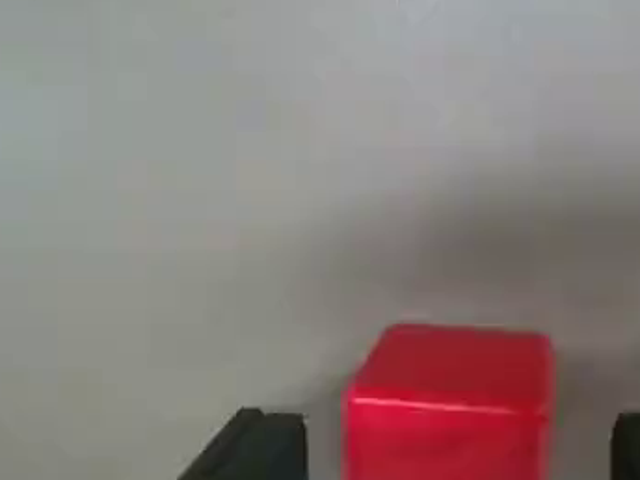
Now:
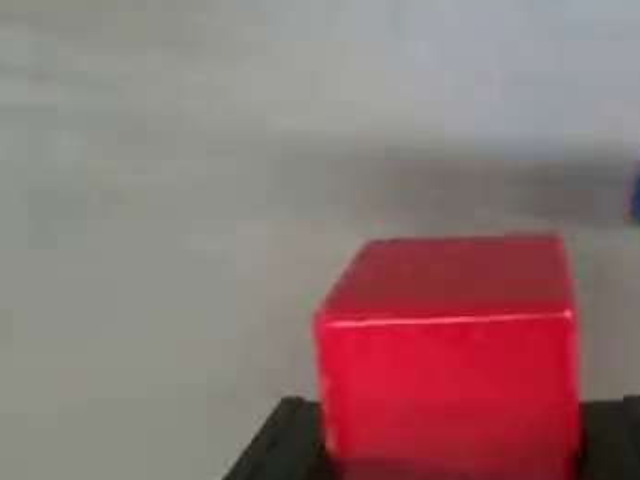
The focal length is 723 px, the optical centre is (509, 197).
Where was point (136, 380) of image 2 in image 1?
[327, 139]
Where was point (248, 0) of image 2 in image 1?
out of view
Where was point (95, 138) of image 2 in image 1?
out of view
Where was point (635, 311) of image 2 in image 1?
out of view
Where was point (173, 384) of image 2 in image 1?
[382, 120]
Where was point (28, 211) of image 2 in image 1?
out of view
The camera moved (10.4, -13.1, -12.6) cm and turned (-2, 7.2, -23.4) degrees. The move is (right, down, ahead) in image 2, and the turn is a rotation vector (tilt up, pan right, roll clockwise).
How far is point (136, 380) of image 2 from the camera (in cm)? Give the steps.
Same point in image 1: (327, 139)
Lens distortion: small
Corrected for the turn = (327, 139) rotated by (2, -7.2, 23.4) degrees = (274, 22)
Disparity in y = 22 − 380 = -358 px
Pixels from centre = 22 − 197 = -175 px
Depth = (focal length × move down − pixels from centre × move ahead) / disparity = (723 × (-13.1) − (-175) × (-12.6)) / (-358) = (-9471.3 − 2205) / (-358) = -11676.3 / (-358) = 32.6 cm
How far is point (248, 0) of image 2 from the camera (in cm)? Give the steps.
Same point in image 1: out of view, so can't triangulate
Depth ≈ 29.5 cm
